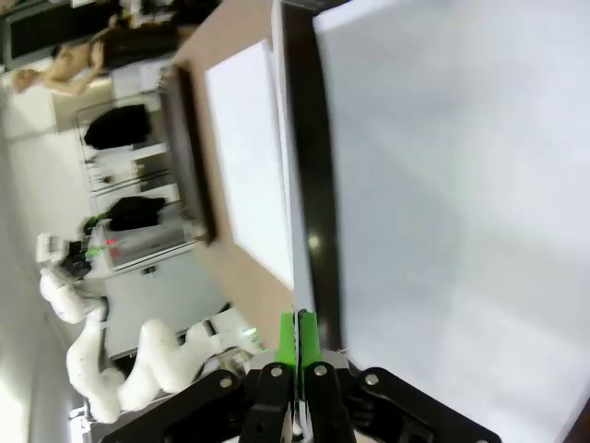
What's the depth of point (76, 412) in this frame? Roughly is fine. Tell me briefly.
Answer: The image puts point (76, 412) at a depth of 301 centimetres.
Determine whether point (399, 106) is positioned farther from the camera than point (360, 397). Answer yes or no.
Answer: Yes.
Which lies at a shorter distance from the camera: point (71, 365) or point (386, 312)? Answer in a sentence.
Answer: In this photo, of point (71, 365) and point (386, 312), the one closer to the camera is point (386, 312).
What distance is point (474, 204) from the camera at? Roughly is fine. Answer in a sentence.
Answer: From where the picture was taken, point (474, 204) is about 16 centimetres away.
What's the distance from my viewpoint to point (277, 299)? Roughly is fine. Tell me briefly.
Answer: The camera is separated from point (277, 299) by 49 centimetres.
